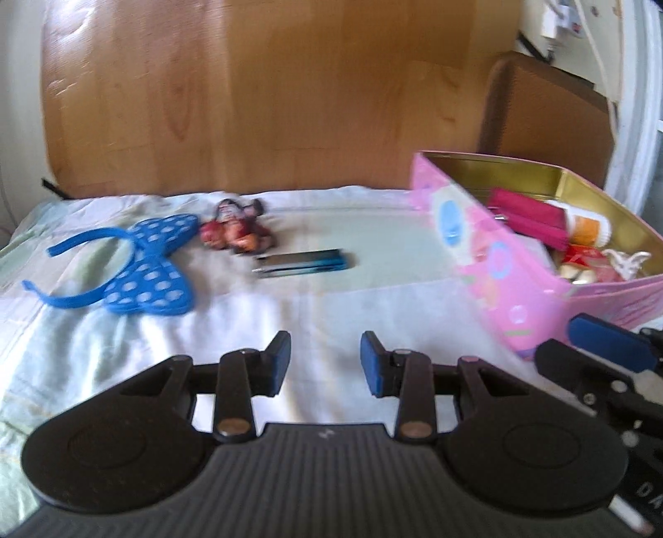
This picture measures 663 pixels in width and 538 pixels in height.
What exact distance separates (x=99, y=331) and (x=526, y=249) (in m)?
0.319

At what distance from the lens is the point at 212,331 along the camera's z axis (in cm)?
20.6

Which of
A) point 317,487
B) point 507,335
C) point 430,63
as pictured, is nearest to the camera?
point 317,487

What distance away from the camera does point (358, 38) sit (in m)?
0.310

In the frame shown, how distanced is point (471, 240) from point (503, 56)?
32.2 cm

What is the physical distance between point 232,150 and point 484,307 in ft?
1.183

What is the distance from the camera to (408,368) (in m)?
0.088

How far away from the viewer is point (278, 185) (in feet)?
1.426

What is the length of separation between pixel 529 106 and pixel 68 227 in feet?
2.416

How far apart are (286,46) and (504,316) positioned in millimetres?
375

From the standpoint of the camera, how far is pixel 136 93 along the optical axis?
0.319 meters

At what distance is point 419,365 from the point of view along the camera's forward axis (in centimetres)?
8.9

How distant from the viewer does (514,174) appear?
1.345ft

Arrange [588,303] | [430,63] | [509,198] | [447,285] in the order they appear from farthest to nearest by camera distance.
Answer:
[430,63], [509,198], [447,285], [588,303]

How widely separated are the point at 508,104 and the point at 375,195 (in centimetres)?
25.9

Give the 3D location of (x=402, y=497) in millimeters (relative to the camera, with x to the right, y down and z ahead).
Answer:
(14, 41, 42)

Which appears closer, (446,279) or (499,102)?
(446,279)

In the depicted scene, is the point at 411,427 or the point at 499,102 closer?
the point at 411,427

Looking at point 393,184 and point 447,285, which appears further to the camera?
point 393,184

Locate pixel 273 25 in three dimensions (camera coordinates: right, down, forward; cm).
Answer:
(-6.4, -29.7, 29.0)

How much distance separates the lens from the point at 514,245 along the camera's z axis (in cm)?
18.8

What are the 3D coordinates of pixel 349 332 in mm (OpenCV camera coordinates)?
(17, 45, 211)

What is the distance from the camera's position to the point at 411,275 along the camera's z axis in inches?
10.51
